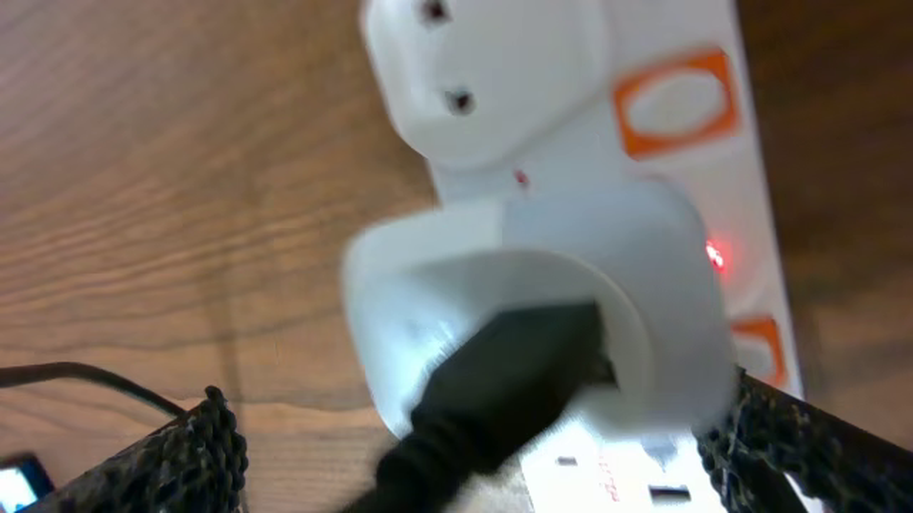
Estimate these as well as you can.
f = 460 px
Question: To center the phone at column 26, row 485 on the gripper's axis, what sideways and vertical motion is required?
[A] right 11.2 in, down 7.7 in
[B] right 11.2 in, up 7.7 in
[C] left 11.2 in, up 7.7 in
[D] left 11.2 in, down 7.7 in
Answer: [D] left 11.2 in, down 7.7 in

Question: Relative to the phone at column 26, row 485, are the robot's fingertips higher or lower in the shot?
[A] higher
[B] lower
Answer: [A] higher

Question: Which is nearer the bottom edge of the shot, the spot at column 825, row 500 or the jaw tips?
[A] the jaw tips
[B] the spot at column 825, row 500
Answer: [B] the spot at column 825, row 500

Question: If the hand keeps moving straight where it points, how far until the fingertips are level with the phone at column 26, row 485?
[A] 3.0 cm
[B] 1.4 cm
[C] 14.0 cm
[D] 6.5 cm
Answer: [C] 14.0 cm

